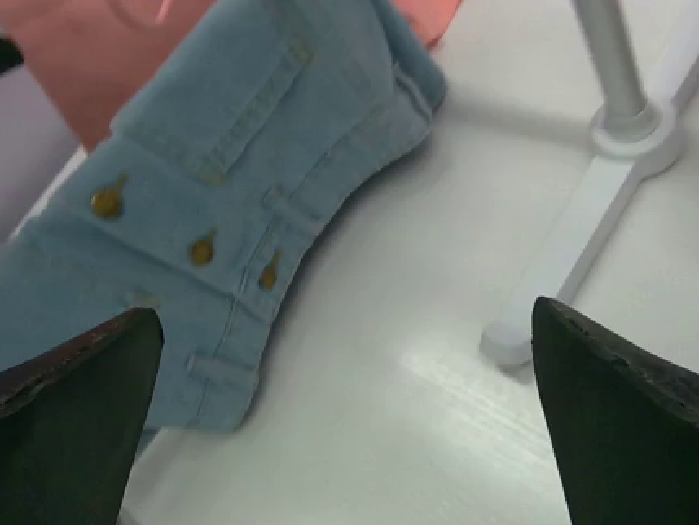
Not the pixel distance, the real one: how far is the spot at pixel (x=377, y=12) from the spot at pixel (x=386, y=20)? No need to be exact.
0.01 metres
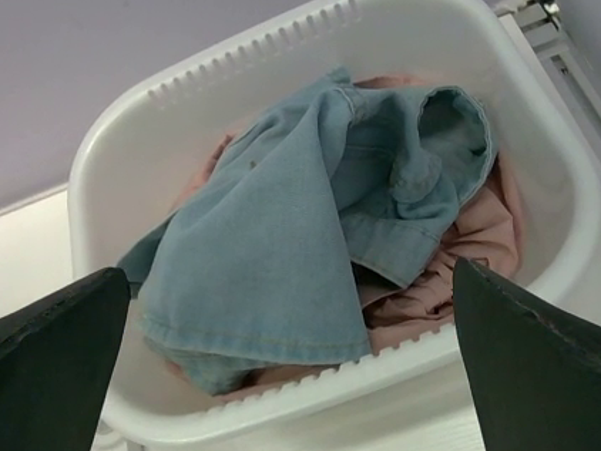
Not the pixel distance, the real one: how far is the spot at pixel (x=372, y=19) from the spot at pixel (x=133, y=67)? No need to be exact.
0.24 metres
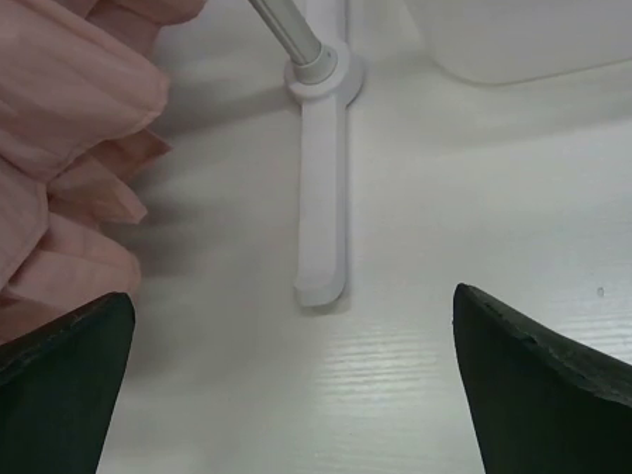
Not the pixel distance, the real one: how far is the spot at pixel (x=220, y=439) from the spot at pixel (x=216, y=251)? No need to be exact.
0.14 metres
